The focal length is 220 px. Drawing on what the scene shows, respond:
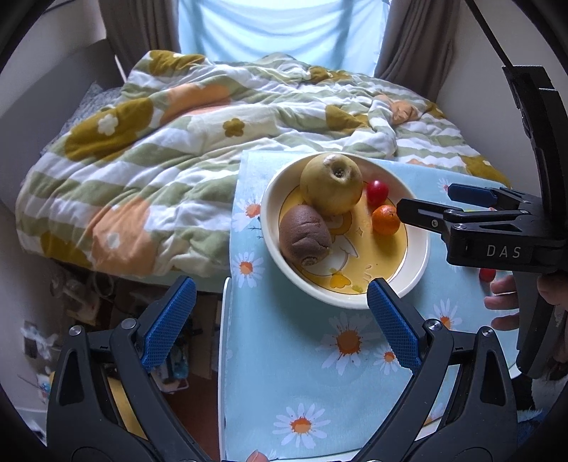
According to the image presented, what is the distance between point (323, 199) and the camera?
0.226 m

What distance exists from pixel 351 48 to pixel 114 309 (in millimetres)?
1853

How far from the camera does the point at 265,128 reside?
0.625 meters

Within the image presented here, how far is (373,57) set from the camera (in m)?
1.122

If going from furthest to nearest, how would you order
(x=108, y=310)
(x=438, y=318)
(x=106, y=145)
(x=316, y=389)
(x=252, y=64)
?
(x=252, y=64) > (x=108, y=310) > (x=106, y=145) > (x=438, y=318) > (x=316, y=389)

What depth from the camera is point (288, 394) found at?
0.507 feet

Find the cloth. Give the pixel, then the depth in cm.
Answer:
(305,373), 16.7 cm

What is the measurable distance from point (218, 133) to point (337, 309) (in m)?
0.571

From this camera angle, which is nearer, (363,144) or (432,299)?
(432,299)

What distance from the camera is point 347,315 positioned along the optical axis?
0.201m

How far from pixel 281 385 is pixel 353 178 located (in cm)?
21.8

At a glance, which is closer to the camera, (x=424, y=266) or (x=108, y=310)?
(x=424, y=266)

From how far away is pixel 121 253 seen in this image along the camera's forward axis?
42.1 cm

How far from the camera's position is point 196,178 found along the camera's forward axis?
0.525 metres

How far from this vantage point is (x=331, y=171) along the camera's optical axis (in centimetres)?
21.9

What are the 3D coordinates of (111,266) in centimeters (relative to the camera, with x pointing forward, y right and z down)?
(42.7, -44.2, 12.6)

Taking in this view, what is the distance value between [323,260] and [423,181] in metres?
0.243

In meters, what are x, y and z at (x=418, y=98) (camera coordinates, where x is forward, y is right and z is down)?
(0.924, 0.769, -0.669)
